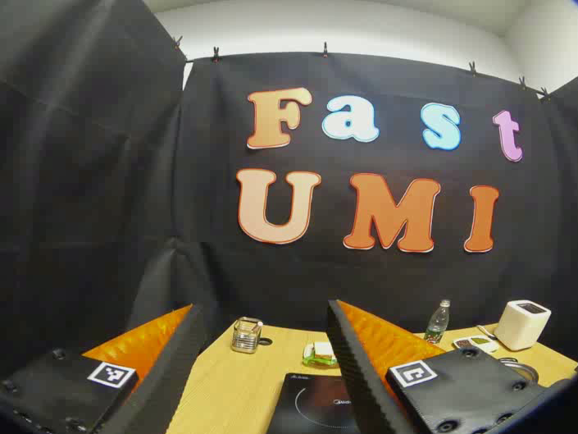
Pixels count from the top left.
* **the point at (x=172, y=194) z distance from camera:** 99cm
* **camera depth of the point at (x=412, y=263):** 94cm
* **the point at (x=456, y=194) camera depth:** 91cm
